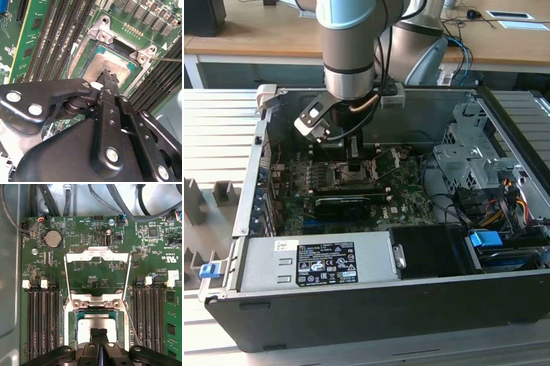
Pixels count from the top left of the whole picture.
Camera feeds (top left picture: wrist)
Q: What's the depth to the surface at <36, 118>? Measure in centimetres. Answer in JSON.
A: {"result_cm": 6.5}
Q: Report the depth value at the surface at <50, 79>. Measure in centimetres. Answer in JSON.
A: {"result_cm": 17.6}
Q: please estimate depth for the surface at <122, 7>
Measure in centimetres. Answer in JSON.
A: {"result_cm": 12.9}
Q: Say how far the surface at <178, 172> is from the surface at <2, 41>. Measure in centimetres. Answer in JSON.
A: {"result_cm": 18.6}
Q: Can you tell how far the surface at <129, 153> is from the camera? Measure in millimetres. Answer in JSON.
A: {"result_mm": 76}
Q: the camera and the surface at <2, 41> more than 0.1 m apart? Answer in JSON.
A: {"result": true}
